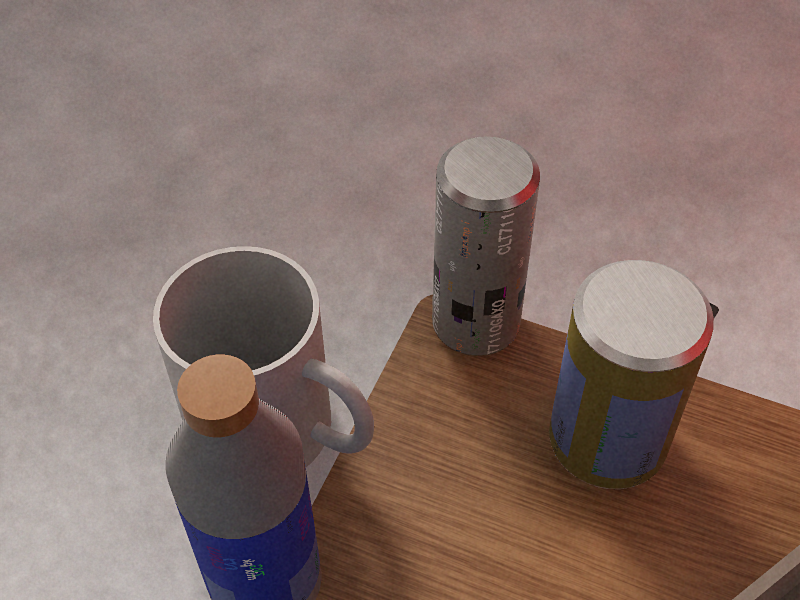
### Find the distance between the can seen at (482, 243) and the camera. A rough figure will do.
22 inches

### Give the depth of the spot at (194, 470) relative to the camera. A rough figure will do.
17 inches

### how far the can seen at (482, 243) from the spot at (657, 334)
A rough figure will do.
4 inches

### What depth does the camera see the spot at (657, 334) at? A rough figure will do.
20 inches

